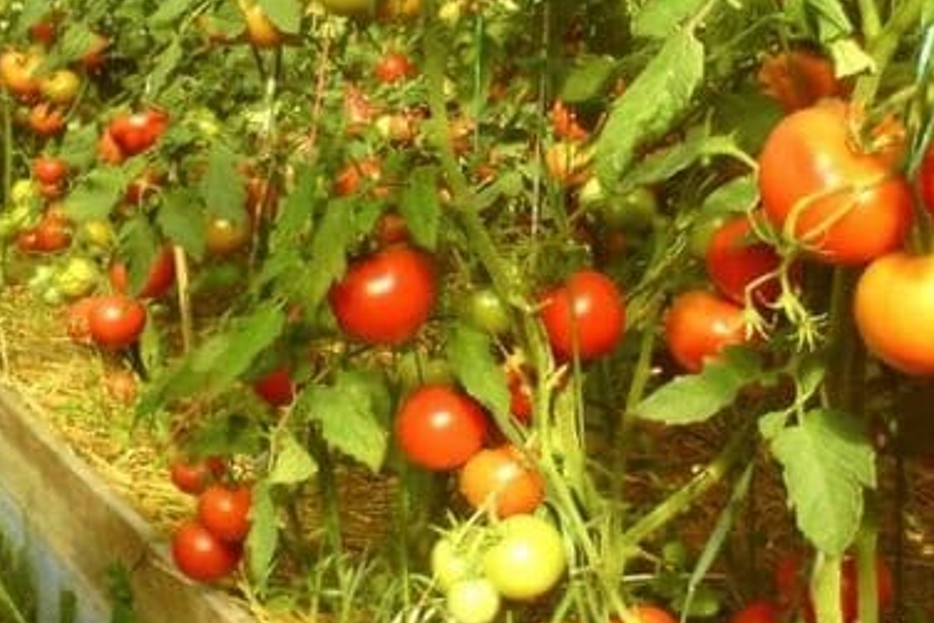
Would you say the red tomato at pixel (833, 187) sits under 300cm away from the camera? Yes.
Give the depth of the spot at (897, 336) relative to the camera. 111.7cm.
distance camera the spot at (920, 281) 111.0cm.
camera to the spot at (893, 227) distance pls 114.5cm.
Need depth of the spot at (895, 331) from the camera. 111.7cm.
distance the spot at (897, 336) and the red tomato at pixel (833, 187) 8.1cm.
